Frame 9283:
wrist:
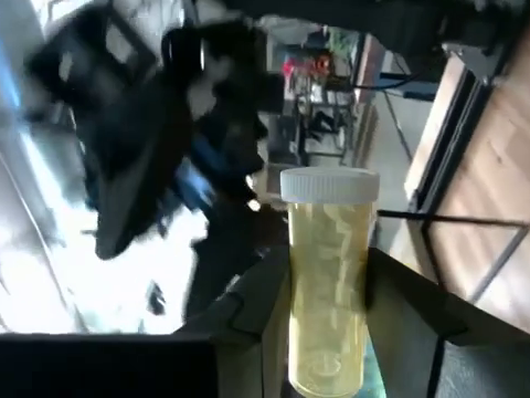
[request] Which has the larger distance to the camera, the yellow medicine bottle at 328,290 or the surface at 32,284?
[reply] the surface at 32,284
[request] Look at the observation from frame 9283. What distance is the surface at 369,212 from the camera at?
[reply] 8.9 cm
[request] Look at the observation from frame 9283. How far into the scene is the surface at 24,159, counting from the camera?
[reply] 351.3 cm
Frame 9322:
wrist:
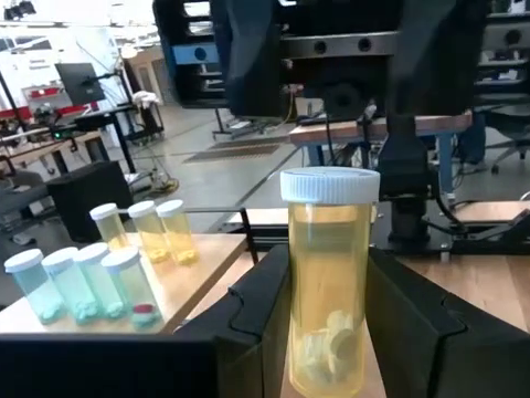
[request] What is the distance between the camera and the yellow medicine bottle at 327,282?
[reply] 9.2 cm
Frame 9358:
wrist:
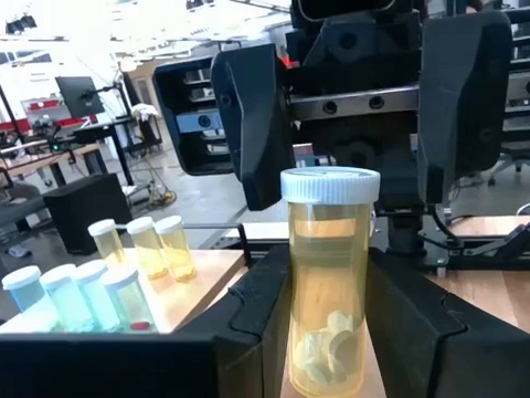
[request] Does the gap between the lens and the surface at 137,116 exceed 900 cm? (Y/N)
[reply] N
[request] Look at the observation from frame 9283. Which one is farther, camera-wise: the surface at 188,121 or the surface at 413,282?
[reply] the surface at 188,121
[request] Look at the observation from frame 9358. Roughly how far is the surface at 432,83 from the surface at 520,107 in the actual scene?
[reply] 7.1 cm
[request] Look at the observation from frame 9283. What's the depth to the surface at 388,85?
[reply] 154.4 cm
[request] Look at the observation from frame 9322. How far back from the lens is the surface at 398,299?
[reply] 7.3 cm
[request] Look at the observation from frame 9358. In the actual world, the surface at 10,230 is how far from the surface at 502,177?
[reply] 425.2 cm
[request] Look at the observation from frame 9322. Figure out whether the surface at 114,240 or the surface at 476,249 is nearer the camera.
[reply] the surface at 114,240
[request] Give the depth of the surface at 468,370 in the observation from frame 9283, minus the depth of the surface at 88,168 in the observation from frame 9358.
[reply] -384.1 cm
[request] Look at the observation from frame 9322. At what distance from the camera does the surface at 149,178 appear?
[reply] 423.6 cm
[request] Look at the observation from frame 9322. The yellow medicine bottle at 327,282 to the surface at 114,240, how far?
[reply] 36.3 cm
